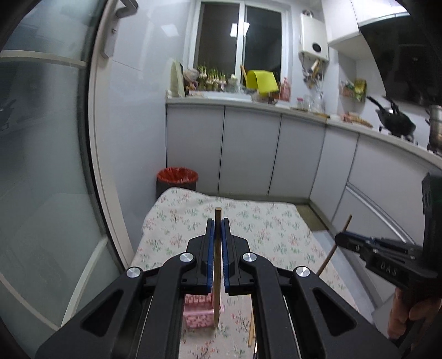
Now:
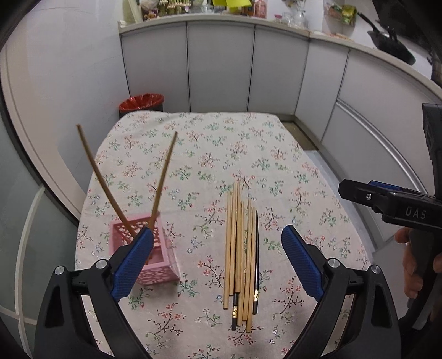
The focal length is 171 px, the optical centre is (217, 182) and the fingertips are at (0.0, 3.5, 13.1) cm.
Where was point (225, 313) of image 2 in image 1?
[249, 349]
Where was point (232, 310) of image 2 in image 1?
[254, 347]
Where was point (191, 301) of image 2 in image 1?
[224, 340]
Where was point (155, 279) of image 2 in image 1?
[198, 323]
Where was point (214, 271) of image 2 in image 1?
[243, 321]
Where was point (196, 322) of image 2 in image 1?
[226, 355]
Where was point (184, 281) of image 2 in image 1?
[220, 326]
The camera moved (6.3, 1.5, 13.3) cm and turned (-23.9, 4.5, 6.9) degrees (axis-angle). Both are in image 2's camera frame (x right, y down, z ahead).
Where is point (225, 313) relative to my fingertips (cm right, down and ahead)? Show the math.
Match in image 1: (249, 349)
Lens distortion: too large to triangulate
Depth by eye: about 19.9 cm
Right of the camera: about 1.1 cm
Down from the camera: about 19.6 cm
Offset = (right, down, depth) - fingertips = (1.1, 19.6, 19.9) - (0.0, 3.5, 13.1) = (1.1, 16.1, 6.8) cm
Would the fingertips close on that exact spot? no
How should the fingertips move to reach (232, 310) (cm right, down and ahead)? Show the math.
Match in image 1: (254, 347)
Lens distortion: too large to triangulate
Depth by eye: about 20.3 cm
Right of the camera: about 2.2 cm
Down from the camera: about 19.4 cm
Offset = (right, down, depth) - fingertips = (2.2, 19.4, 20.3) - (0.0, 3.5, 13.1) = (2.2, 15.9, 7.2) cm
Would the fingertips close on that exact spot? no
